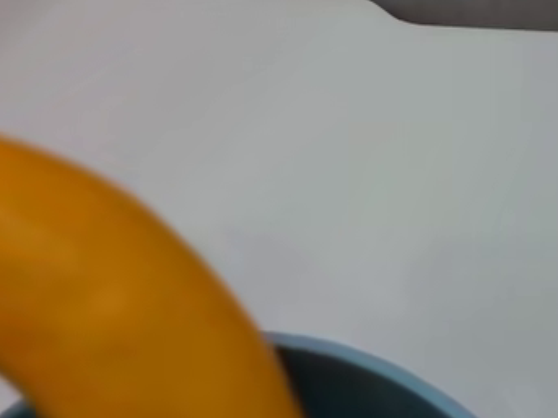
By what amount is the point at (171, 111) deeper than the point at (417, 345), in inches? Tell me briefly.
=> Around 7.6 inches, I think.
Are the camera and the point at (374, 176) less than 10 inches apart?
=> no
Depth of the point at (56, 132) from the viewer, in inches? Tell me briefly.
=> 23.8 inches from the camera.
Estimate how far the point at (171, 111) lies from the point at (342, 217) in the physical scene. Measure in inches. Tell me briefly.
=> Estimated: 6.4 inches.
Please report the distance between the lens and the point at (496, 57). Measure in inches. Tell me briefly.
=> Maybe 20.0 inches.
how far the point at (56, 132) from the point at (374, 176)
Measure in inches. Tell me briefly.
=> Close to 8.9 inches.
Please tell me the depth of the point at (342, 217) as seen from the camera. Measure in inches. Answer in a sentence.
=> The camera is 18.0 inches from the point at (342, 217).
